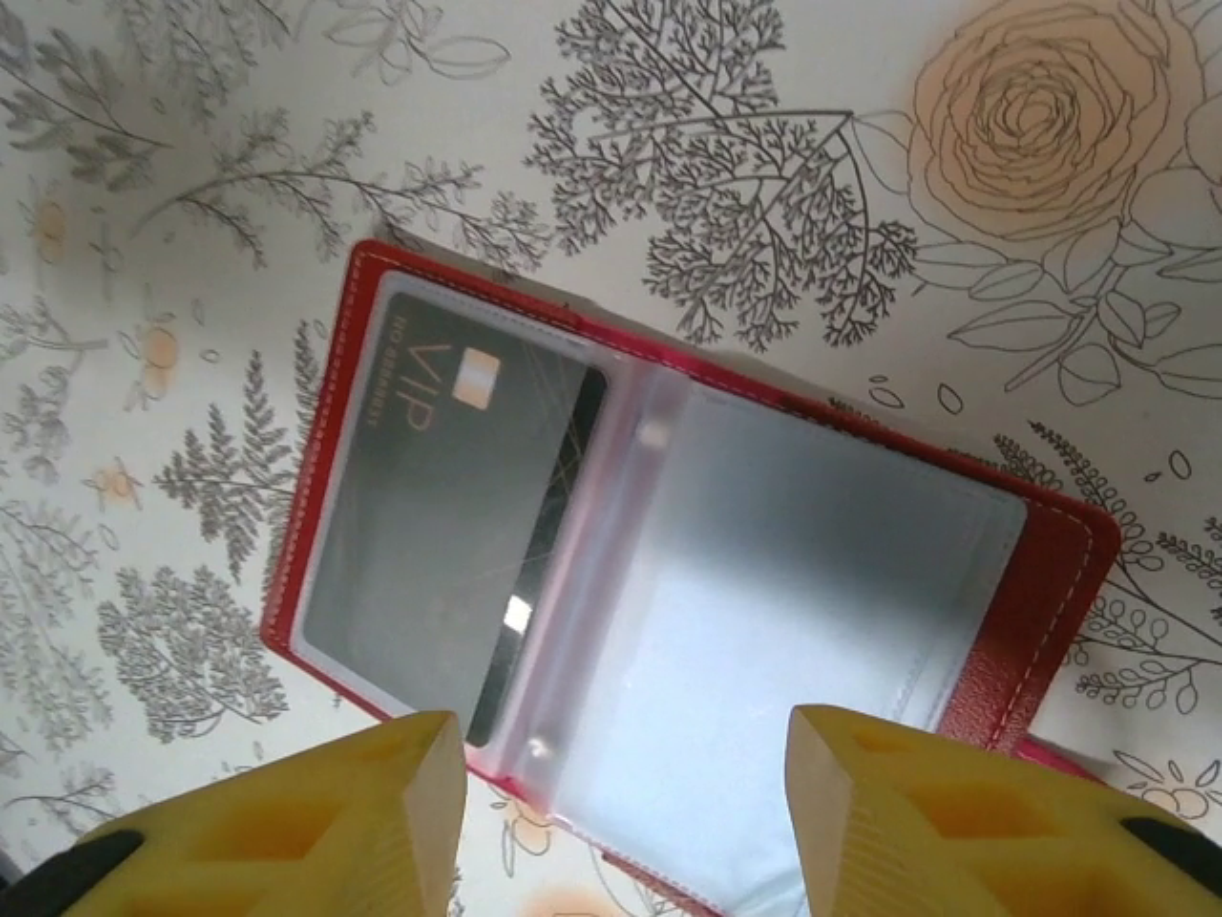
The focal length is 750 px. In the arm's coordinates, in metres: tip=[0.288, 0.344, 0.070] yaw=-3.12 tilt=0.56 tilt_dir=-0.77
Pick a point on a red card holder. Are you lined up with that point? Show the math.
Red card holder: pixel (1062, 549)
Spot straight below the gripper: (729, 636)
Error right in the image ≈ 0.053 m
Error up in the image ≈ 0.020 m
Image right, in the arm's axes = (cos(yaw), sin(yaw)) = (cos(-3.12), sin(-3.12)) = (-1.000, -0.022)
Image up, in the arm's axes = (-sin(yaw), cos(yaw)) = (0.022, -1.000)
Move = error right · image right + error up · image up = 0.053 · (-1.000, -0.022) + 0.020 · (0.022, -1.000) = (-0.053, -0.021) m
Goal = tip + move = (0.288, 0.344) + (-0.053, -0.021) = (0.235, 0.323) m
Distance to move = √((-0.053)² + (-0.021)²) = 0.057 m
Lined up (within 0.02 m)? 0.057 ≥ 0.02, so no
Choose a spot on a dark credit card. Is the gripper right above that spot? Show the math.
Dark credit card: pixel (478, 419)
Spot straight below the gripper: (729, 636)
Error right in the image ≈ -0.051 m
Error up in the image ≈ 0.042 m
Image right, in the arm's axes = (cos(yaw), sin(yaw)) = (cos(-3.12), sin(-3.12)) = (-1.000, -0.022)
Image up, in the arm's axes = (-sin(yaw), cos(yaw)) = (0.022, -1.000)
Move = error right · image right + error up · image up = -0.051 · (-1.000, -0.022) + 0.042 · (0.022, -1.000) = (0.052, -0.041) m
Goal = tip + move = (0.288, 0.344) + (0.052, -0.041) = (0.340, 0.303) m
Distance to move = √(0.052² + (-0.041)²) = 0.066 m
Lined up (within 0.02 m)? 0.066 ≥ 0.02, so no
